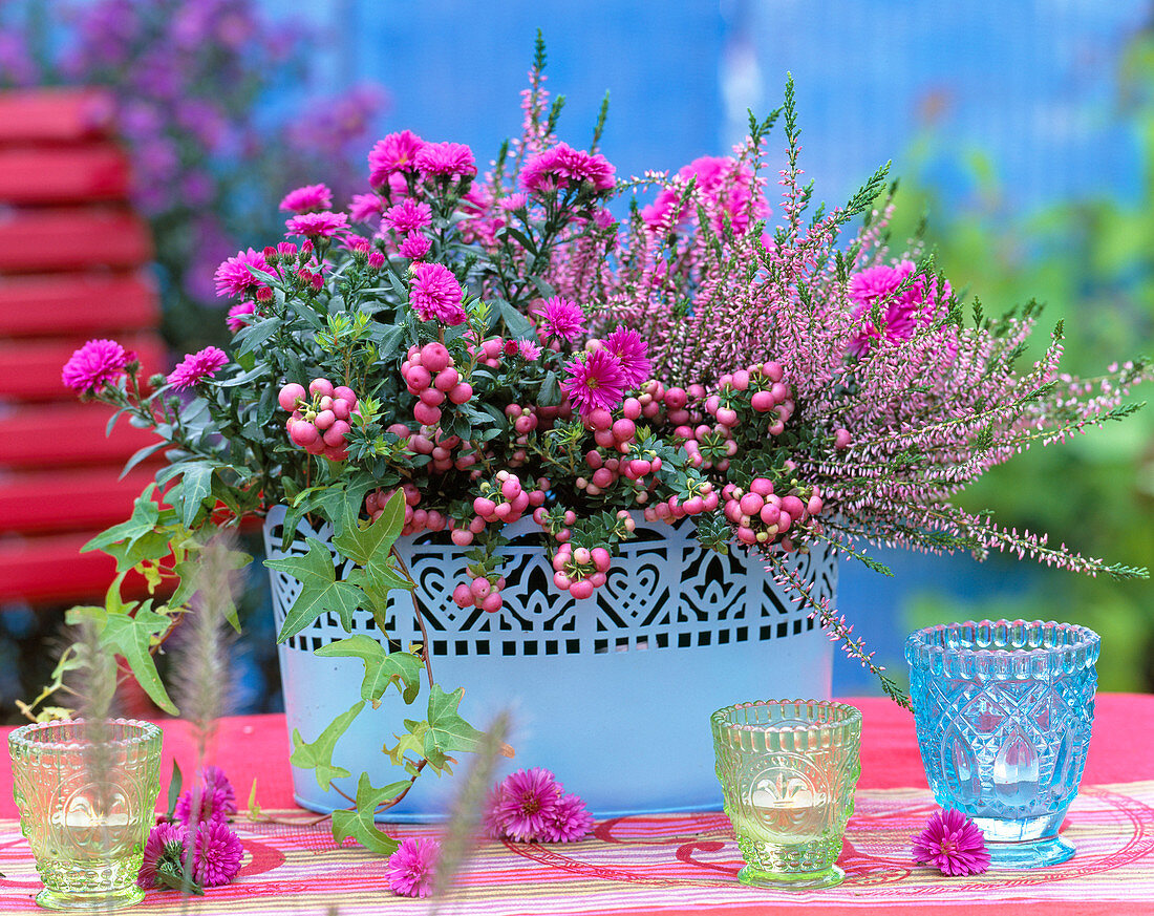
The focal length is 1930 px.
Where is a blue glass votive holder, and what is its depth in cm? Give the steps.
Location: (1005, 727)
Opposite edges: (989, 621), (1028, 868)
Apparent size = sqrt((1028 - 989)^2 + (868 - 621)^2) = 250 px
Actual size ≈ 9.5 cm
Depth = focal length * actual size / apparent size = 1930 * 9.5 / 250 = 73.3 cm
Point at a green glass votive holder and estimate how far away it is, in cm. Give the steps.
Location: (789, 786)
Opposite edges: (785, 700), (794, 888)
Apparent size = sqrt((794 - 785)^2 + (888 - 700)^2) = 188 px
Actual size ≈ 6.9 cm
Depth = focal length * actual size / apparent size = 1930 * 6.9 / 188 = 70.8 cm
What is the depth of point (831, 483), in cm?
79.2
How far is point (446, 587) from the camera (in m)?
0.775
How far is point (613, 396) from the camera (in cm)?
74.7
